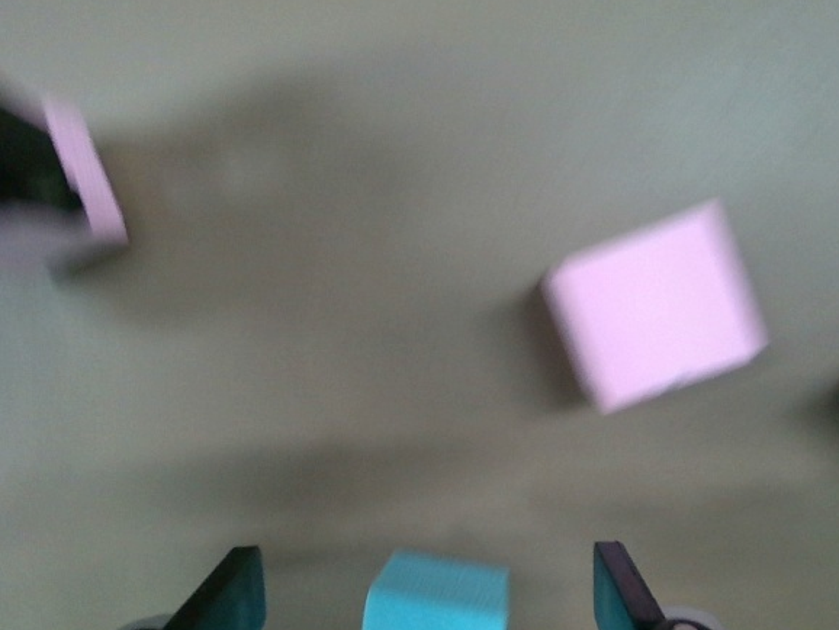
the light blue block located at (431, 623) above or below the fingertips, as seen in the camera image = below
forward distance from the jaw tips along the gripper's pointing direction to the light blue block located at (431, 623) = 2.0 inches
